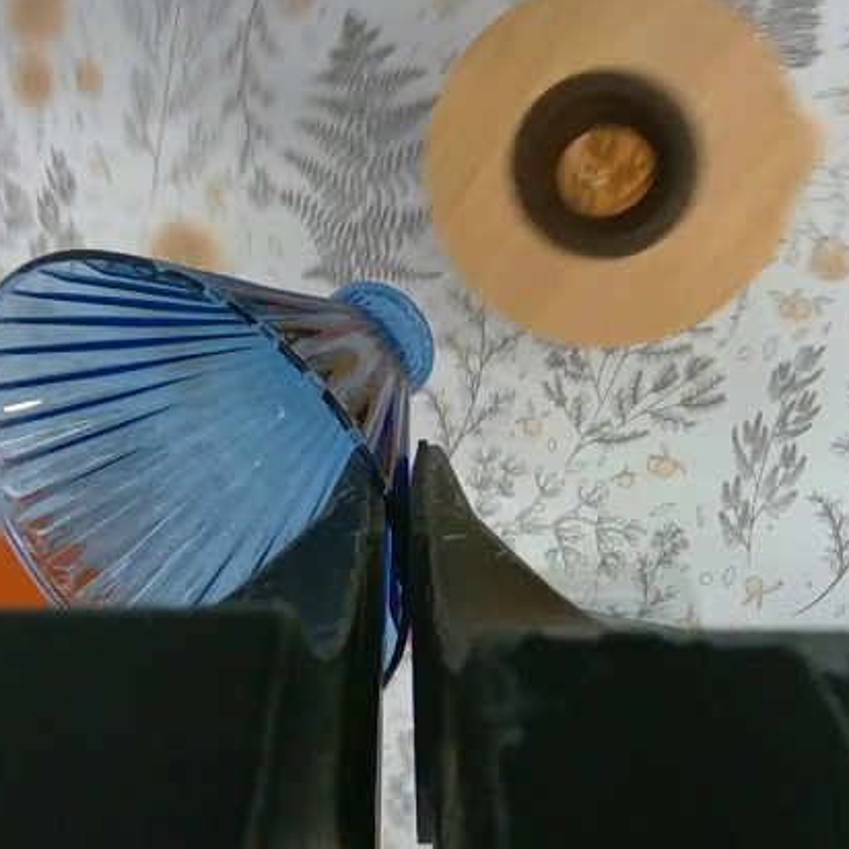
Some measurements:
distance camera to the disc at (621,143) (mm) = 279
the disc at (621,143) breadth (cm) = 11.7
